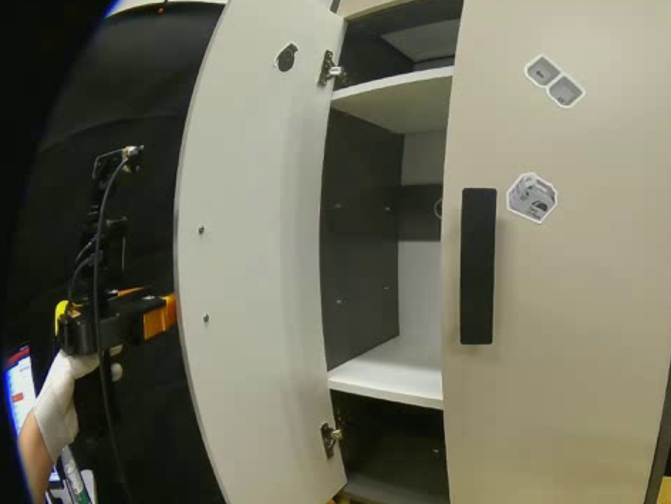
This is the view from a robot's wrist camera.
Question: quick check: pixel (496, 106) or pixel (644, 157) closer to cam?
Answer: Pixel (644, 157).

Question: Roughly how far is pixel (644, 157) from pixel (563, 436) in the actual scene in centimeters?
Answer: 36.2cm.

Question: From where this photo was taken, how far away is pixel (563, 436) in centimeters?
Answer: 37.7cm.

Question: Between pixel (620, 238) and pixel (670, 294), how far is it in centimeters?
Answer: 8.5cm.

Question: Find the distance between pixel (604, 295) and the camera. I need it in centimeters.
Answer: 36.2cm.

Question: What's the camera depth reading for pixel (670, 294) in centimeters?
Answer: 33.2cm.

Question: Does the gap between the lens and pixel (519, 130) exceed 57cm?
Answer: No.

